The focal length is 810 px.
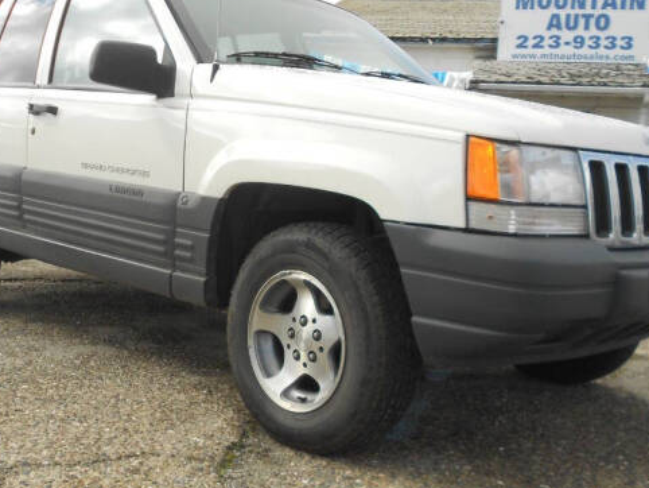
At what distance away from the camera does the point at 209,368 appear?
3.78 m

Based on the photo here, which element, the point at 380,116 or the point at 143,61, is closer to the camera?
the point at 380,116

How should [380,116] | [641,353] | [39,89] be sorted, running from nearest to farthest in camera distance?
[380,116]
[39,89]
[641,353]

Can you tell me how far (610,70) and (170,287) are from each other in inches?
440

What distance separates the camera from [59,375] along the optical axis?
3.52 m

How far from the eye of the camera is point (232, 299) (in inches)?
118

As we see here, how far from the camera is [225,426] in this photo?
3008 millimetres

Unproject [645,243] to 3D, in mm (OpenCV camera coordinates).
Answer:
(1053, -1, 2670)

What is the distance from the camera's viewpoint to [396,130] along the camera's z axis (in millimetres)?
2531

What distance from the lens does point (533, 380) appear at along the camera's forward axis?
3.96 m

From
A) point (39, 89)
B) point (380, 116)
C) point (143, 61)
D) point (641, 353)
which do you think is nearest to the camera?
point (380, 116)

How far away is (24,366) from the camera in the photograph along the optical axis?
3.64 meters

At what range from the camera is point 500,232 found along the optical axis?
2.35m

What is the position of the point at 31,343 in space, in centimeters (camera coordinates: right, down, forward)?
(-146, 49, 403)

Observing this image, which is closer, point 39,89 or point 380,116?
point 380,116

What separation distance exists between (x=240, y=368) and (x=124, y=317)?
75.8 inches

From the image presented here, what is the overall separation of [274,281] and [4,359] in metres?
1.61

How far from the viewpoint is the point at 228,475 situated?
101 inches

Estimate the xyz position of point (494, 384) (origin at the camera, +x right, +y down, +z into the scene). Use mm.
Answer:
(813, 672, 3853)

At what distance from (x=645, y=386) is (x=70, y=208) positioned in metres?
2.88

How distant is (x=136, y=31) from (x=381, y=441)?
1987 millimetres

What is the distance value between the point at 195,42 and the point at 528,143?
4.92 ft
